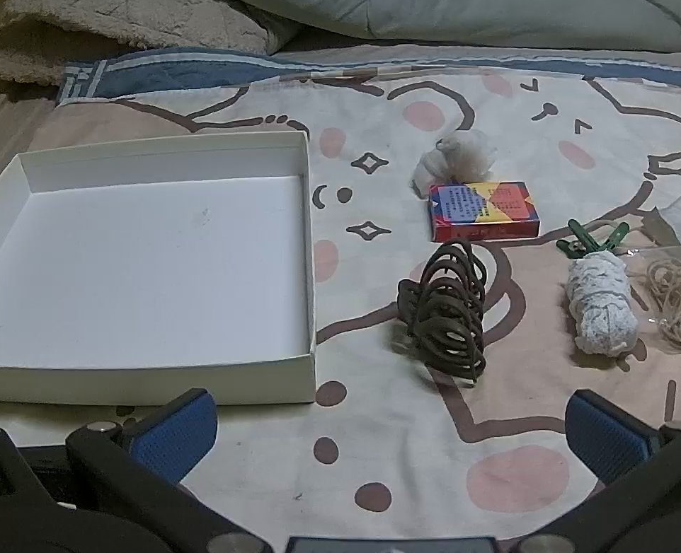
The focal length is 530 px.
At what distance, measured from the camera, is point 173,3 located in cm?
65.4

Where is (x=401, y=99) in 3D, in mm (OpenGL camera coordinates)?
(67, 202, -578)

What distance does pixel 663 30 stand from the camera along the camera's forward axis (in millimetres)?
705

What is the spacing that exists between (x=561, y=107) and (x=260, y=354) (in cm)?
44.4

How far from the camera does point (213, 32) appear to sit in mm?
675

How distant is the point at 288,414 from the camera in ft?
1.10

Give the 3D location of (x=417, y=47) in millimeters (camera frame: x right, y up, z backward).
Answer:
(113, 353, -753)

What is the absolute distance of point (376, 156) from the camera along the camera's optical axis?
1.744 feet

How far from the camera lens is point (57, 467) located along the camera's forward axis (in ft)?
0.29

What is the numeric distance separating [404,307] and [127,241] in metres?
0.27

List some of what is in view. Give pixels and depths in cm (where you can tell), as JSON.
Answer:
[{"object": "white string roll", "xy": [602, 310]}, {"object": "white cloth wad", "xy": [458, 163], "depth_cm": 47.0}, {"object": "green clip", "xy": [591, 243], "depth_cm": 39.4}, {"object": "beige blanket", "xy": [110, 24], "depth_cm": 62.9}, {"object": "dark brown coil", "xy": [447, 314], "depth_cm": 34.2}, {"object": "empty white box", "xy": [124, 278], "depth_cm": 42.5}]

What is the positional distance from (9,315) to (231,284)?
0.20 m

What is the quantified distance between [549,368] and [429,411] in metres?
0.09

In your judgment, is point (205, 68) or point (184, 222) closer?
point (184, 222)

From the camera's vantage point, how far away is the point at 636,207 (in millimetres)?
453

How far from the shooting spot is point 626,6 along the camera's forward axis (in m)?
0.70

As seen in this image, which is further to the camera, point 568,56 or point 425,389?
point 568,56

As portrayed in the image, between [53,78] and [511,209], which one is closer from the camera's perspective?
[511,209]
